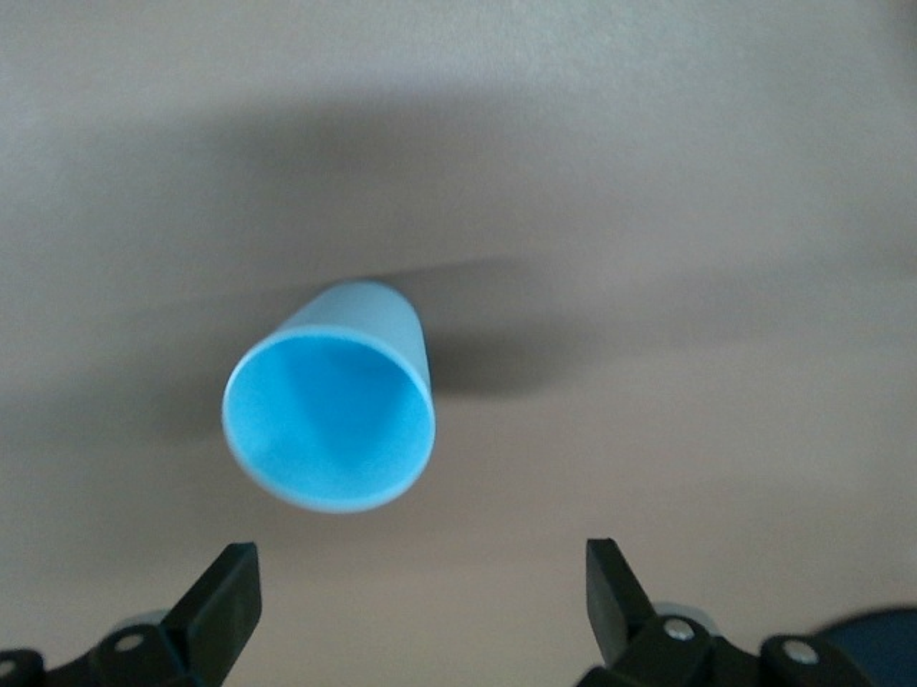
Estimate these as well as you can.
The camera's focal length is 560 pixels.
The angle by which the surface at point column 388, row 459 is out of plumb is 2°.
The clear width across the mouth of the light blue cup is 70 millimeters.
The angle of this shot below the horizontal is 65°.
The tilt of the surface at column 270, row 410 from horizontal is 84°.
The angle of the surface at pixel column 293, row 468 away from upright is 9°.
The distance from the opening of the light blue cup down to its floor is 83 millimeters.
